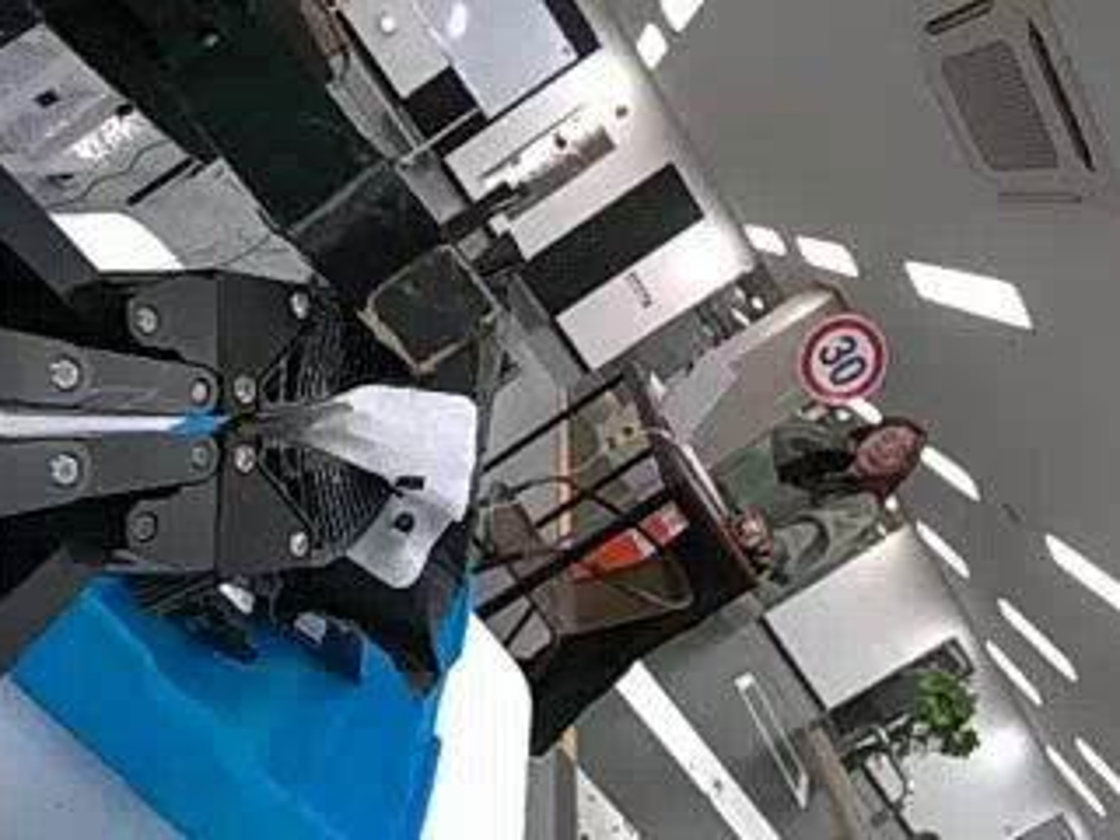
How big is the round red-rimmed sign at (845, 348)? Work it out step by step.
Real size ~ 43.5 cm
Edge pixels: (845, 316), (845, 400)
Apparent size = 400 - 316 = 84 px
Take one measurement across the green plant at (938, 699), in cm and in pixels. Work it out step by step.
Real size ~ 73.4 cm
Edge pixels: (935, 749), (940, 669)
Apparent size = sqrt((940 - 935)**2 + (749 - 669)**2) = 80 px
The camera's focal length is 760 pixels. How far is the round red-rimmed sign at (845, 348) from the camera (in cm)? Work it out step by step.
Depth = focal length * real size / apparent size = 760 * 43.5 / 84 = 393.6 cm
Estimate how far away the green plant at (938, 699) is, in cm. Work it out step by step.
Depth = focal length * real size / apparent size = 760 * 73.4 / 80 = 697.3 cm
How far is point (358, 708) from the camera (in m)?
0.512
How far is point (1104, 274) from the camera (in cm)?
300.5
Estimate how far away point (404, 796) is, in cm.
42.4
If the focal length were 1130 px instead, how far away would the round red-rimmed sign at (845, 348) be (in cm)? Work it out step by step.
Depth = focal length * real size / apparent size = 1130 * 43.5 / 84 = 585.2 cm
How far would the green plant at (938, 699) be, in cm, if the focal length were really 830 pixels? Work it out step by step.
Depth = focal length * real size / apparent size = 830 * 73.4 / 80 = 761.5 cm
